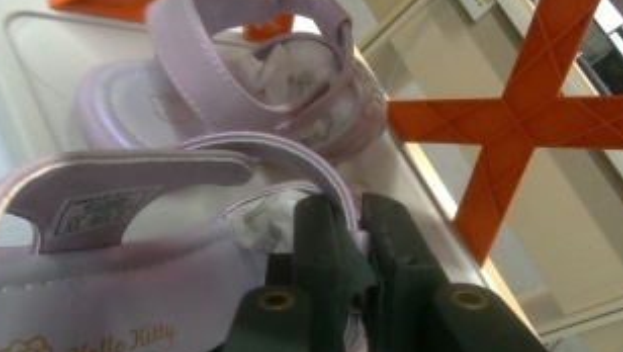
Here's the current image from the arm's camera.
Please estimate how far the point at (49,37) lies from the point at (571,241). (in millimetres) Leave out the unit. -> 1768
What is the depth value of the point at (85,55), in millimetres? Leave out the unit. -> 176
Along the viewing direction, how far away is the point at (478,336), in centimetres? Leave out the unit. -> 6
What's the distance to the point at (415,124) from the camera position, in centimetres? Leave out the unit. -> 33
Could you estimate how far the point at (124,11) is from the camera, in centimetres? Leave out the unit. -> 19
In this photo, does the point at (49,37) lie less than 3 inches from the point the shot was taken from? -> No
